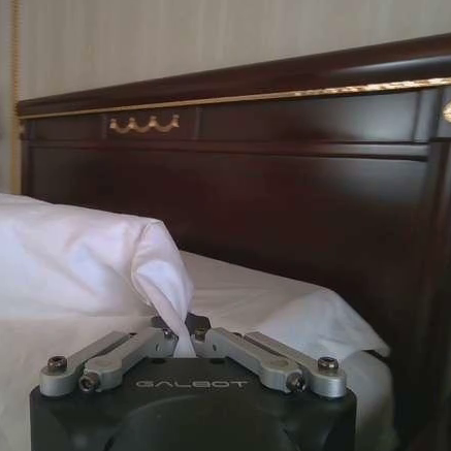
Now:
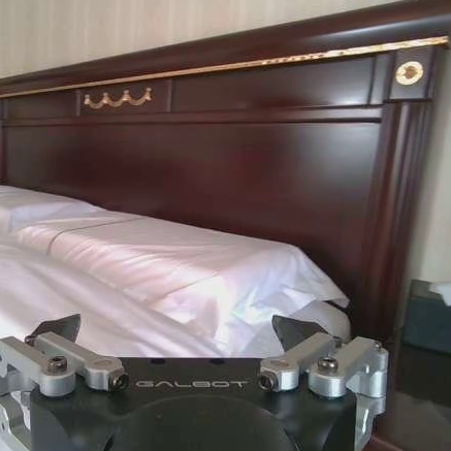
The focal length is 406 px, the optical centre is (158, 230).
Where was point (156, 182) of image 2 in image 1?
[183, 210]
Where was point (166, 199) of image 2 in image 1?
[193, 229]
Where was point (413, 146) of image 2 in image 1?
out of view
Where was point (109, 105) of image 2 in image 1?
[136, 130]
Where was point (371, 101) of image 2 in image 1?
[415, 138]
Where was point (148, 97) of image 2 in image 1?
[175, 124]
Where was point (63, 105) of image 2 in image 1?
[89, 128]
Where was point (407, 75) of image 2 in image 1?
out of view
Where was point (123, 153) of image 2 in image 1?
[149, 179]
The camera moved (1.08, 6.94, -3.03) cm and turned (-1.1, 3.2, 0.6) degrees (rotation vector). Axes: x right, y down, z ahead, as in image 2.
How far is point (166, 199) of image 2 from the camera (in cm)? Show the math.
Match in image 1: (193, 229)
Lens distortion: small
With the camera's turn undone = (193, 229) rotated by (1.1, -3.2, -0.6) degrees = (170, 221)
Shift in y = 221 - 199 = 22 px
Pixels from centre = 221 - 230 = -9 px
Depth = (focal length * move down - pixels from centre * move ahead) / shift = (406 * 6.94 - (-9) * (-3.03)) / 22 = (2817.64 - 27.27) / 22 = 2790.37 / 22 = 126.8 cm
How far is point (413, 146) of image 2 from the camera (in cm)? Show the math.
Match in image 1: out of view, so can't triangulate
Estimated depth ≈ 77.2 cm
